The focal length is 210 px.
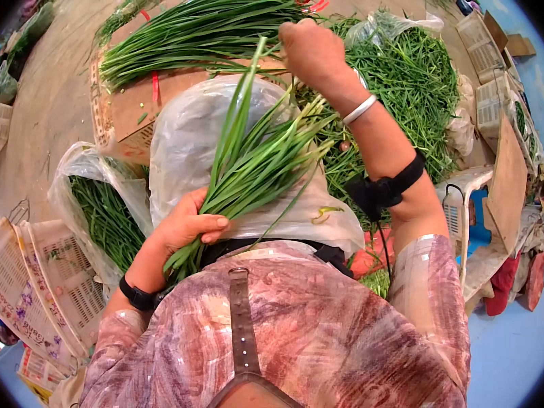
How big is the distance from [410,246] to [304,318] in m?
0.135

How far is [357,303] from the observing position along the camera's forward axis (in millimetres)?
163

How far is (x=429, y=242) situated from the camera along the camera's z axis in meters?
0.172

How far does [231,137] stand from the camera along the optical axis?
0.906 feet

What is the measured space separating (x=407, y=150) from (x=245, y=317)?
24.7 centimetres

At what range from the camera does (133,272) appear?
252mm

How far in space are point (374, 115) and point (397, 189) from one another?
0.089 m

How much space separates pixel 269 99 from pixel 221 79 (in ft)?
0.313

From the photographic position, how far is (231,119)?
0.269 metres

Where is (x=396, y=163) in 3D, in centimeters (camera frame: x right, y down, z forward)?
(13.9, -4.6, 19.9)

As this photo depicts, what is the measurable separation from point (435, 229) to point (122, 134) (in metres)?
0.585

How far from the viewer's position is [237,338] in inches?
6.10

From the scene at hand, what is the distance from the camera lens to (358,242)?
488mm

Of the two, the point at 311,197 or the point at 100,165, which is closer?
the point at 311,197

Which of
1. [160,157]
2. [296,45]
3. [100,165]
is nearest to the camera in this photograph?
[296,45]

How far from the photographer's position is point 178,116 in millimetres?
292

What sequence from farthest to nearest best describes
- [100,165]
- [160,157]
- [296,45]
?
[100,165]
[160,157]
[296,45]

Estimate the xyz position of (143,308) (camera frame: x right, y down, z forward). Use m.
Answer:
(-0.206, 0.168, 0.257)

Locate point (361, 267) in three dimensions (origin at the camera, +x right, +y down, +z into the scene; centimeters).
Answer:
(39.0, 27.5, 81.7)

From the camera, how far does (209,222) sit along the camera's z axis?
0.878 feet

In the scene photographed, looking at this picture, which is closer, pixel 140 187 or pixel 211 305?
pixel 211 305

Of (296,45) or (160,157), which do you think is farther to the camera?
(160,157)

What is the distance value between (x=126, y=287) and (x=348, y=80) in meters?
0.414
